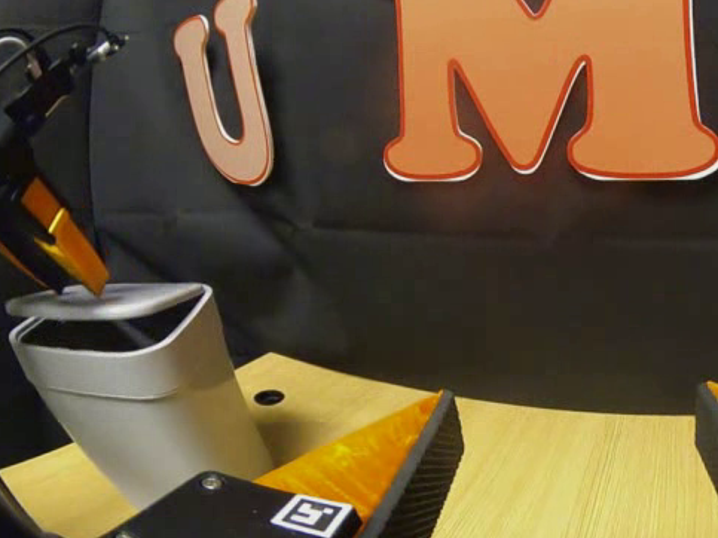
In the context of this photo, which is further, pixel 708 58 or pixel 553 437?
pixel 553 437

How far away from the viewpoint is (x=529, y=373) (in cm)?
55.9

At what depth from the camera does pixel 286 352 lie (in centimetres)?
83.2

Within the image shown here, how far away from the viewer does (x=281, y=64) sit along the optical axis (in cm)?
57.2

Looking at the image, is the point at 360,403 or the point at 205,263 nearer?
the point at 360,403

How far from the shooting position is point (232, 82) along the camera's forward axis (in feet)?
2.036

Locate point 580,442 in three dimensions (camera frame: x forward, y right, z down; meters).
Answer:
(0.501, 0.241, 0.251)

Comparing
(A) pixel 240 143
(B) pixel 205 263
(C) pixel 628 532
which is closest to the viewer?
(C) pixel 628 532

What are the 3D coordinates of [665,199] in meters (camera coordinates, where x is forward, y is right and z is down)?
(0.357, 0.274, -0.066)

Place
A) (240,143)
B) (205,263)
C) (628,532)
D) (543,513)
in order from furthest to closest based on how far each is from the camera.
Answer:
1. (205,263)
2. (240,143)
3. (543,513)
4. (628,532)

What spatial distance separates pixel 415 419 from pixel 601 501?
1.321 feet

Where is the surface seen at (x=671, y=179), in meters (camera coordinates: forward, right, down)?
(0.343, 0.272, -0.086)

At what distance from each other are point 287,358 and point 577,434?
1.690ft

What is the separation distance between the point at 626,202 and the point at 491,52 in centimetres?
21.2

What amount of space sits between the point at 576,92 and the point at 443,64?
141mm

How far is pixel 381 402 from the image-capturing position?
2.238ft

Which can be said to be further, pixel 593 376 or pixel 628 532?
pixel 593 376

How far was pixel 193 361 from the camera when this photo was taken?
1.303 feet

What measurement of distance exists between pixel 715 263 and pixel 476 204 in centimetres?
25.6

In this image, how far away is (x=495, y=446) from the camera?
0.539 meters

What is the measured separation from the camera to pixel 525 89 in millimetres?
386

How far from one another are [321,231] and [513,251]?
265mm

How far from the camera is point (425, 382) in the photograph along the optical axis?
0.675 meters
